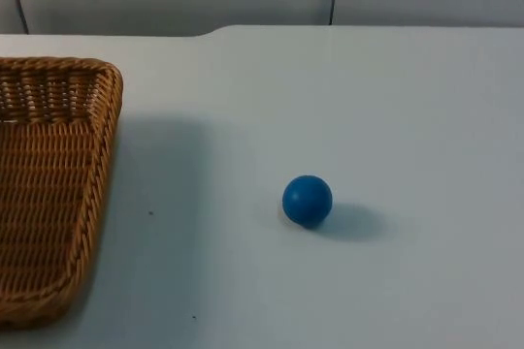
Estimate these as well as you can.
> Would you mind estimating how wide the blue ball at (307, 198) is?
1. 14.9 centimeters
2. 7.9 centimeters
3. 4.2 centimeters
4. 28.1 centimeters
3. 4.2 centimeters
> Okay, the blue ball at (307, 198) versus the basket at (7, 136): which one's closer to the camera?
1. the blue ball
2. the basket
1. the blue ball
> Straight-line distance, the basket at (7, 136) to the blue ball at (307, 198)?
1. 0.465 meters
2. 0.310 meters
2. 0.310 meters
